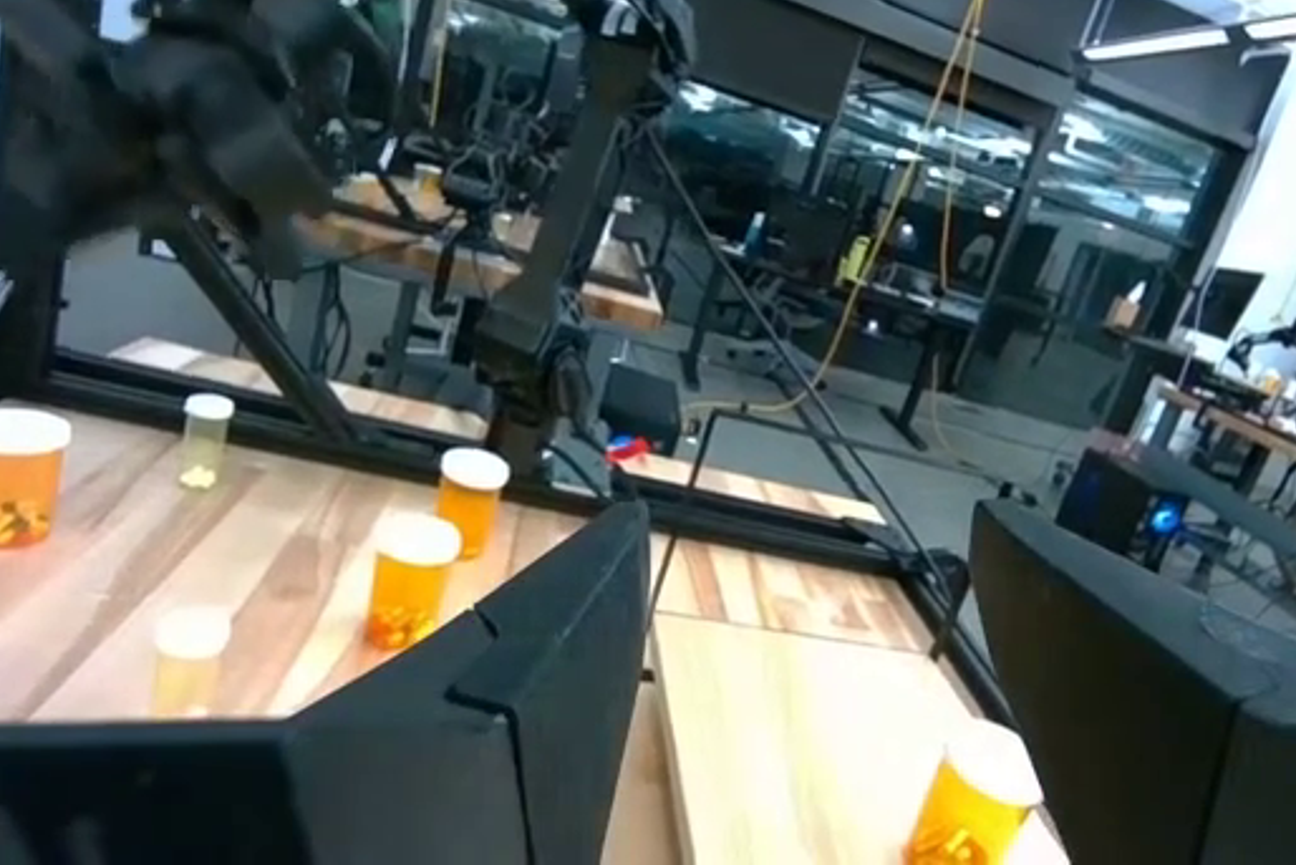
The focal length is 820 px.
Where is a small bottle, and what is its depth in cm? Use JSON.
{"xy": [210, 409], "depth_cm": 55.1}
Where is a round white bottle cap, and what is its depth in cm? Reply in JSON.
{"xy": [417, 538], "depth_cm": 46.3}
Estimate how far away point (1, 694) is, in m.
0.357
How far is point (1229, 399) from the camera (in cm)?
352.0
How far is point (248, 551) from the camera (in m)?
0.511
